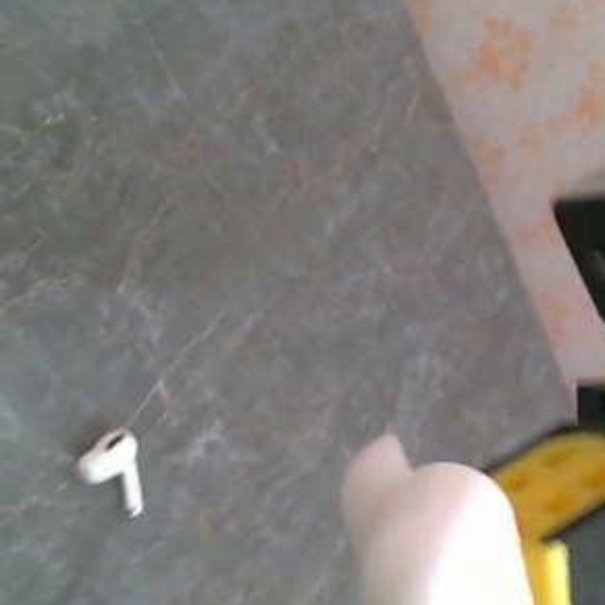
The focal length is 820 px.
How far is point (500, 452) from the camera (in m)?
0.55
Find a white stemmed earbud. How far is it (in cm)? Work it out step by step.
Position in the image: (111, 460)
Edges: (96, 446), (140, 491)
Size in the image = √((140 − 96)² + (491 − 446)²) = 63 px
Actual size ≈ 2.6 cm
Distance from the camera = focal length × actual size ÷ size in the image = 820 × 2.6 ÷ 63 = 33.8 cm
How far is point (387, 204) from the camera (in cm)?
52.4
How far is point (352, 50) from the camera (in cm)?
54.1
